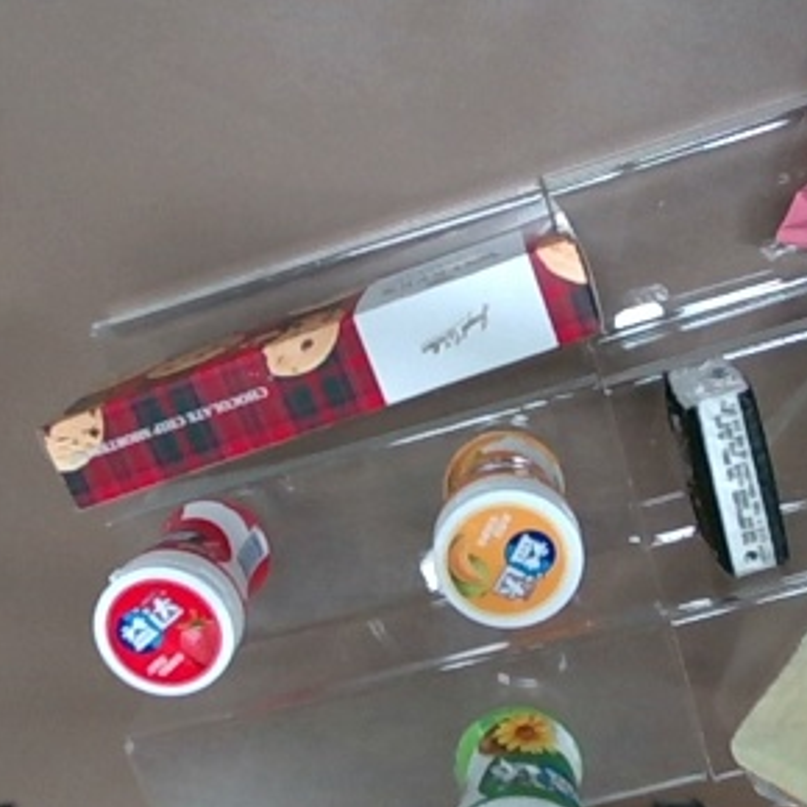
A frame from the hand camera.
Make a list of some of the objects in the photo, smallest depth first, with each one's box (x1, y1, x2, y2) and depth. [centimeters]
small black box: [665, 359, 788, 576], 39.7 cm
red plaid cookie box: [42, 231, 601, 509], 42.5 cm

